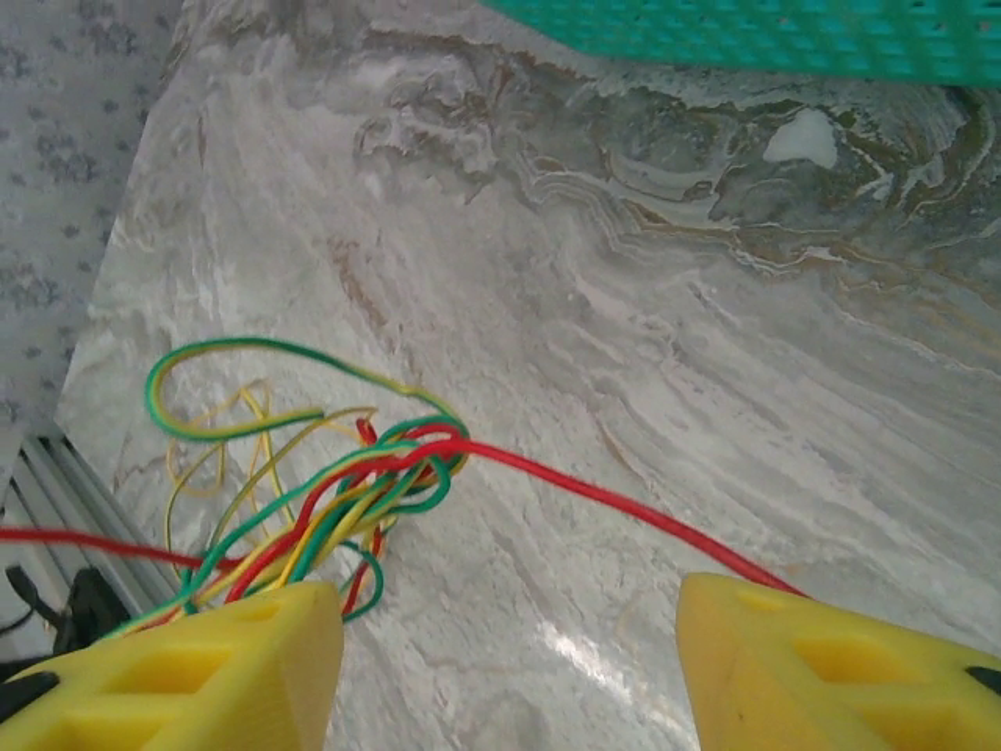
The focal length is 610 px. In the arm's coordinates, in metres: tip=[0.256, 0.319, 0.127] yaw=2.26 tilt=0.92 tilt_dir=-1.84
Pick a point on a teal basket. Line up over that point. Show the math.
Teal basket: at (909, 39)
Going straight down, the gripper lands at: (736, 572)
Error right in the image ≈ 0.066 m
Error up in the image ≈ 0.116 m
Image right, in the arm's axes = (cos(yaw), sin(yaw)) = (cos(2.26), sin(2.26)) = (-0.636, 0.772)
Image up, in the arm's axes = (-sin(yaw), cos(yaw)) = (-0.772, -0.636)
Move = error right · image right + error up · image up = 0.066 · (-0.636, 0.772) + 0.116 · (-0.772, -0.636) = (-0.132, -0.023) m
New position = tip + move = (0.256, 0.319) + (-0.132, -0.023) = (0.124, 0.296) m
Distance to move = √((-0.132)² + (-0.023)²) = 0.134 m
Lined up already (within 0.02 m)? 0.134 ≥ 0.02, so no
